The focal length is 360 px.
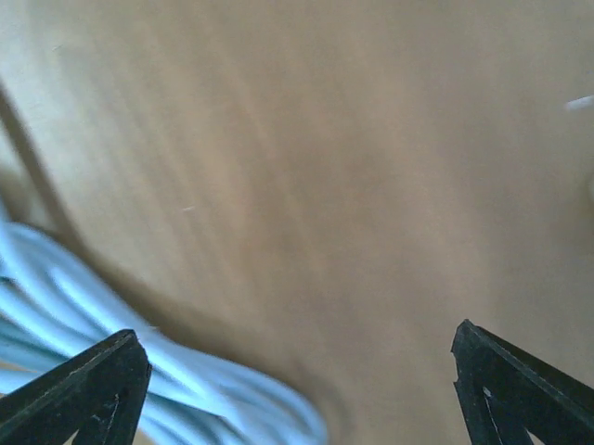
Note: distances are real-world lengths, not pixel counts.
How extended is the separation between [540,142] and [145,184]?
17.6cm

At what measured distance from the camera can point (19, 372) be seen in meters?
0.142

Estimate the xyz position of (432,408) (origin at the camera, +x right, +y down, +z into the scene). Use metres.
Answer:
(0.065, 0.090, 0.176)

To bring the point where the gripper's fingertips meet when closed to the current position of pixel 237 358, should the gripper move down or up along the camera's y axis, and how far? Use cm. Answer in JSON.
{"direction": "down", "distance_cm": 2.7}

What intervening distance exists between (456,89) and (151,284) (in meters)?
0.156

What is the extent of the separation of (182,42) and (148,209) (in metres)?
0.068

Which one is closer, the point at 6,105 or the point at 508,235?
the point at 6,105

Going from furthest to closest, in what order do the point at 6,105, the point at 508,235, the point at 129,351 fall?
the point at 508,235, the point at 6,105, the point at 129,351

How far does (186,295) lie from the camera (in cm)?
15.5

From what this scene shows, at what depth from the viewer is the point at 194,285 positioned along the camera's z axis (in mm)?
155

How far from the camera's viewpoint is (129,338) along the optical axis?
3.62 inches

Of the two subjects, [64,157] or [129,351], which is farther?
[64,157]

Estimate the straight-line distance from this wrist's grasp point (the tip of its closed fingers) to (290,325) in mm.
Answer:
68

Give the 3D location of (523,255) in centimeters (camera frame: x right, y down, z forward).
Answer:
(10.8, 1.5, 17.2)

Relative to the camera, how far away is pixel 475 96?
0.159m

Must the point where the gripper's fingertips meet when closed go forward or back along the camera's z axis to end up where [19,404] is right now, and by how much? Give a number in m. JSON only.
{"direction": "back", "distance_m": 0.035}

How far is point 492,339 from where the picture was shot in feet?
0.270

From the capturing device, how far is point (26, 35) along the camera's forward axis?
0.446 feet

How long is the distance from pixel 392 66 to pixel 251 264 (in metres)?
0.104

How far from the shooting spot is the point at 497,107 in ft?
0.529

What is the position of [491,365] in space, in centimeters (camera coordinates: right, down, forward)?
(4.4, 3.2, 8.1)

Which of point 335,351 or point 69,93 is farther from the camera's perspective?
point 335,351

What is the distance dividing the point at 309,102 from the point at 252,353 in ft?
0.368

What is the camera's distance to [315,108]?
0.499ft

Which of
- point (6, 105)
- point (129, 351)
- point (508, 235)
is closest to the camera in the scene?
point (129, 351)

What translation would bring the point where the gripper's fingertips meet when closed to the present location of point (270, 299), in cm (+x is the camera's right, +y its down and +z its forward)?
(-1.3, 0.1, 6.4)
